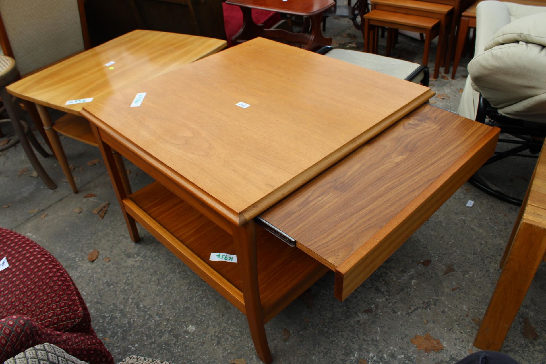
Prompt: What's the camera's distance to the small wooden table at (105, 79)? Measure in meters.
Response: 1.851 m

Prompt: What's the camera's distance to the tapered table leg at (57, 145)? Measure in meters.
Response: 1.961 m

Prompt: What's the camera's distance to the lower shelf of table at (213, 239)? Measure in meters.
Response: 1.606 m

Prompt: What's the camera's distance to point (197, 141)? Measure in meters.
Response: 1.391 m

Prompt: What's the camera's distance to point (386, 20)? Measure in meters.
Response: 2.550 m

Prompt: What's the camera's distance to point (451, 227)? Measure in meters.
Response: 1.817 m

